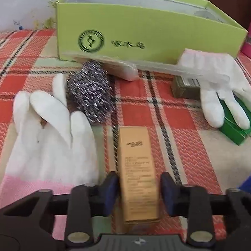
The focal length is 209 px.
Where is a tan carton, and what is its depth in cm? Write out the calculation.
Pixel: (137, 160)
Edges: (119, 175), (155, 172)
Size in pixels = sqrt((155 - 119)^2 + (175 - 172)^2) = 36 px
Actual size: about 2.3 cm
Distance from the camera = focal length * actual size / size in pixels = 209 * 2.3 / 36 = 13.4 cm
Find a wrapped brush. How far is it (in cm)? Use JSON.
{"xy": [170, 67], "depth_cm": 25.8}
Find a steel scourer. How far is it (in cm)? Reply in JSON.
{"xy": [89, 90], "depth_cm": 19.1}
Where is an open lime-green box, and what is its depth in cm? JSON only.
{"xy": [151, 29], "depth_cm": 25.6}
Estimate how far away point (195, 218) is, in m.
0.071
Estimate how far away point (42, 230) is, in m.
0.060
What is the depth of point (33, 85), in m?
0.232
